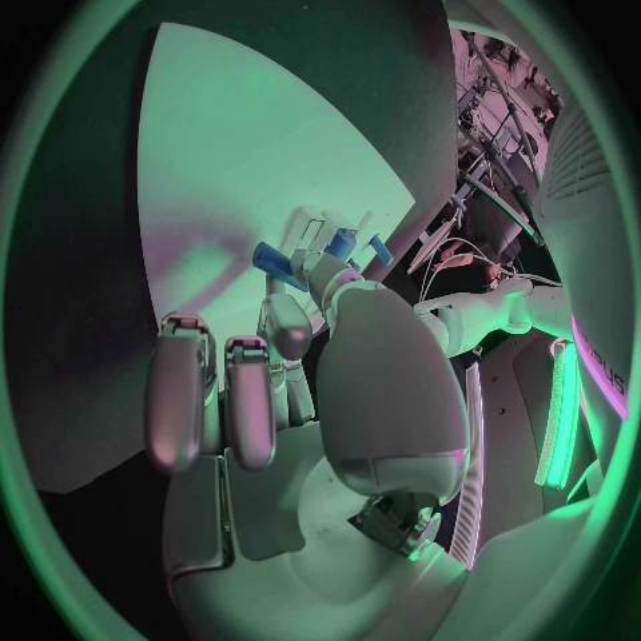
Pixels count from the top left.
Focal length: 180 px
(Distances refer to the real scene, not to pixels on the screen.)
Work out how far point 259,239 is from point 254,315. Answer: Around 9.7 centimetres
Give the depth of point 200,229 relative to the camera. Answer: Around 8.9 centimetres
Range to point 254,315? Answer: Around 21.0 centimetres
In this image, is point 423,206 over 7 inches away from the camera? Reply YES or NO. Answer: YES
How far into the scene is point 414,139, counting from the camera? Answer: Around 15.4 centimetres
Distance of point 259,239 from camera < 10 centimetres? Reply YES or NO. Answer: NO
